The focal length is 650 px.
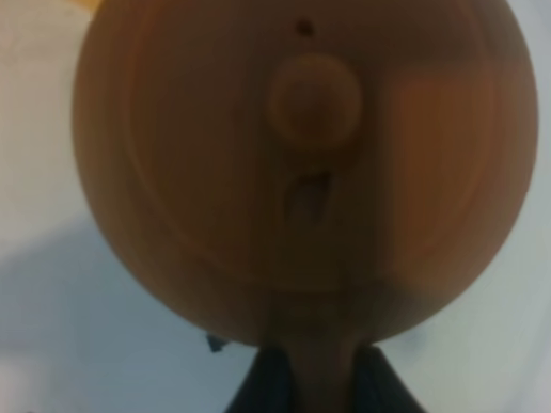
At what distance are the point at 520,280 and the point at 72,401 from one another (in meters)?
0.198

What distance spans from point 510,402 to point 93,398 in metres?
0.199

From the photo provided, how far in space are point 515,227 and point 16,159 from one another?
0.206 meters

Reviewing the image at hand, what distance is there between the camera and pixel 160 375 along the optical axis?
0.673 feet

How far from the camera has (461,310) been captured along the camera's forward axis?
274mm

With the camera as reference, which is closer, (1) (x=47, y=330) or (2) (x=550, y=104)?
(1) (x=47, y=330)

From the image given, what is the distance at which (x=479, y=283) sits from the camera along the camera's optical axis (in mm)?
277

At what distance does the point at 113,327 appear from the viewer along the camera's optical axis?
0.194m

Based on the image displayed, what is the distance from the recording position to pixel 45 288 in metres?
0.182

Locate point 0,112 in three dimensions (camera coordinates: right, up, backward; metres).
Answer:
(-0.070, 0.024, -0.170)

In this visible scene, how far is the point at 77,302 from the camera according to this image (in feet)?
0.615

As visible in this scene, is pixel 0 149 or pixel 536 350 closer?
pixel 0 149

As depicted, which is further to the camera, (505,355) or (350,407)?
(505,355)

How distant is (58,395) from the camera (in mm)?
189

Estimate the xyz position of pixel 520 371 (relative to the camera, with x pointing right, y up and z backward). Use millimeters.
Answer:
(115, -77, -303)

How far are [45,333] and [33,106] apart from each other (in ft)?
0.205

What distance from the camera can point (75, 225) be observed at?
18.4 centimetres

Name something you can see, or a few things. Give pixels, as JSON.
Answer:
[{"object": "teapot", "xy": [305, 134]}]
